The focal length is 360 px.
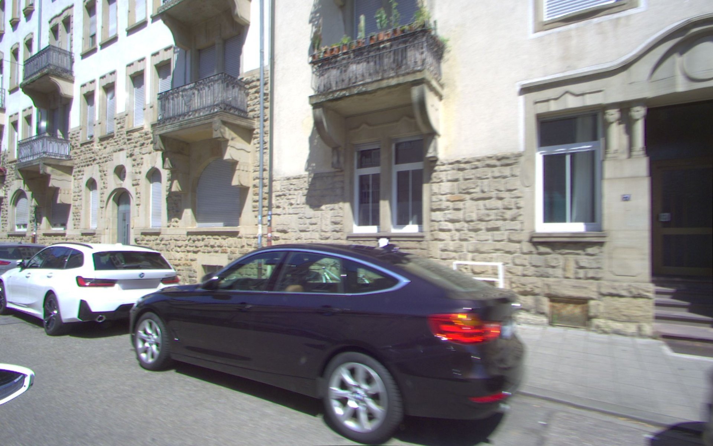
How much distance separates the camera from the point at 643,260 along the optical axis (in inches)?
224

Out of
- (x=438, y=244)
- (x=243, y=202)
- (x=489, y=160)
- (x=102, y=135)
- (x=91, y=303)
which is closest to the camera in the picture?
(x=91, y=303)

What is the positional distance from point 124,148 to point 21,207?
10847 millimetres

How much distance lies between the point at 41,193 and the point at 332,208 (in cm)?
1639

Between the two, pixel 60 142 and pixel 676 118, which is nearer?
pixel 676 118

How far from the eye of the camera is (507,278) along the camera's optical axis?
21.8 feet

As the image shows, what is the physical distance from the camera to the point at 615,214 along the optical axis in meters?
5.90

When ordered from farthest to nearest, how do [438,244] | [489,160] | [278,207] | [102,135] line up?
1. [102,135]
2. [278,207]
3. [438,244]
4. [489,160]

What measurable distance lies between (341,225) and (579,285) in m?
4.89

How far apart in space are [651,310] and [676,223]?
256 centimetres

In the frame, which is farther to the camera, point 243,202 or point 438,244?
point 243,202

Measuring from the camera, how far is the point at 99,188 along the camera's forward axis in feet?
48.0

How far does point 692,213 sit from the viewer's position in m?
6.90

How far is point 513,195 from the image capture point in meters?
6.68

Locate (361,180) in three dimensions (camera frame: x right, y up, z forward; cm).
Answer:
(12, 116, 904)

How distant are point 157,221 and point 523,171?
38.8ft

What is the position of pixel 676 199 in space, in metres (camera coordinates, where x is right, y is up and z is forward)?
(6.19, 0.56, 7.08)

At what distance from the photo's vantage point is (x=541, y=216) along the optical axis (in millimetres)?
6726

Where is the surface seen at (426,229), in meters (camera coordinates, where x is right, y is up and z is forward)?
(1.44, 0.01, 7.52)

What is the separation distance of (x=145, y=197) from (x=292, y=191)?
22.4ft

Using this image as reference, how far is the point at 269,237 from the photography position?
957 cm

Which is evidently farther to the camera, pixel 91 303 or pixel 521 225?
pixel 521 225

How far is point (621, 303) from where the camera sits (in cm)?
578
